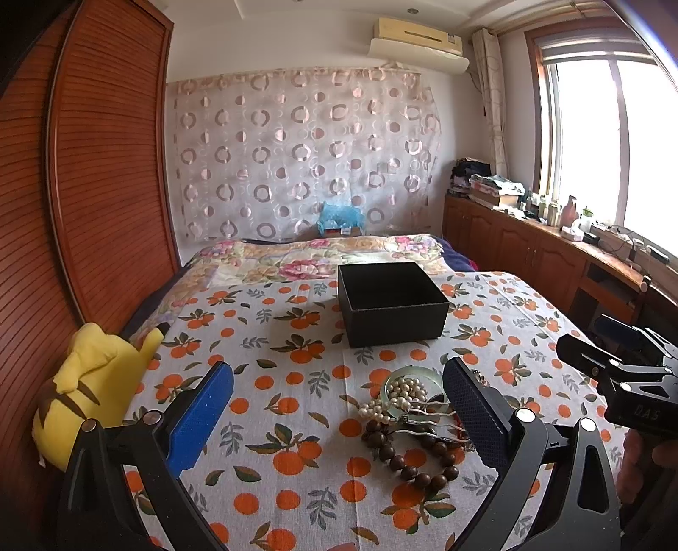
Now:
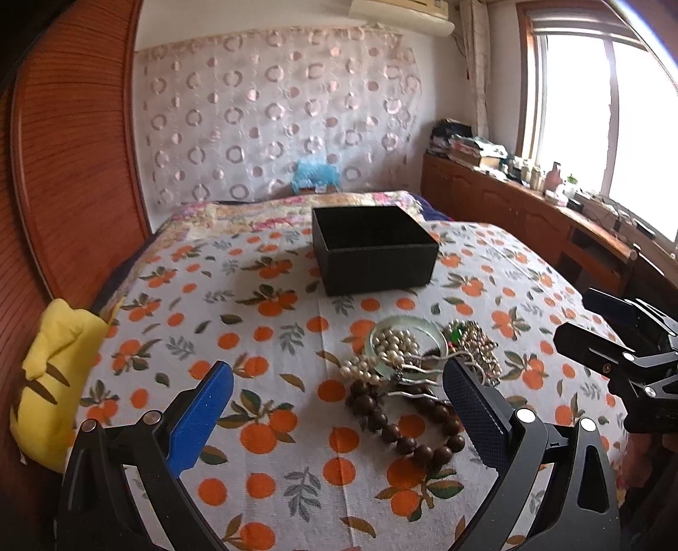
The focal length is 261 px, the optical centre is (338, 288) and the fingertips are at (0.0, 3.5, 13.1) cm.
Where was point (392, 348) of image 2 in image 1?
[402, 395]
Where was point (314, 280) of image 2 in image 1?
[339, 332]
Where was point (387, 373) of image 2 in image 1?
[397, 415]
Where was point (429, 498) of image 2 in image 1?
[425, 516]
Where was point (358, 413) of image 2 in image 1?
[371, 446]
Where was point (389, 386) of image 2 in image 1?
[397, 425]
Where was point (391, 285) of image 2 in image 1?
[406, 338]
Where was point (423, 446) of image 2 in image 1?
[423, 474]
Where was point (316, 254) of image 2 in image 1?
[341, 307]
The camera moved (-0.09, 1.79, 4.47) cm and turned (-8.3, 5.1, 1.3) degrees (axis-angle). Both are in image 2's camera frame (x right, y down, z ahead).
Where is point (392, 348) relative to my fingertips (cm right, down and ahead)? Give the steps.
Match in image 1: (402, 395)
Lens distortion: too large to triangulate
Depth ≈ 20.8 cm
Right of the camera ≈ 4.4 cm
Down from the camera ≈ 5.0 cm
From the fingertips = (right, down, depth) - fingertips = (4.4, 5.0, 20.8) - (0.0, 3.5, 13.1) = (4.4, 1.5, 7.7) cm
Between the fingers? no
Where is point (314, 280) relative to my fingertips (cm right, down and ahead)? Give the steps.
Match in image 1: (339, 332)
Lens distortion: small
With the camera's turn undone = (339, 332) rotated by (8.3, -5.1, -1.3) degrees = (316, 294)
Parallax in y = 294 - 280 = 14 px
Pixels from centre = 294 - 288 = 6 px
Depth = (focal length · move down - pixels from centre · move ahead) / parallax = (261 · 1.79 - 6 · 4.47) / 14 = (467.19 - 26.82) / 14 = 440.37 / 14 = 31.5 cm
Right of the camera = (x - centre x) · depth / focal length = (314 - 338) · 31.5 / 261 = -2.9 cm
Down from the camera = (y - centre y) · depth / focal length = (280 - 288) · 31.5 / 261 = -1.0 cm
From the fingertips = (right, down, depth) - fingertips = (-2.9, -1.0, 31.5) - (0.0, 3.5, 13.1) = (-2.9, -4.5, 18.4) cm
Between the fingers? no
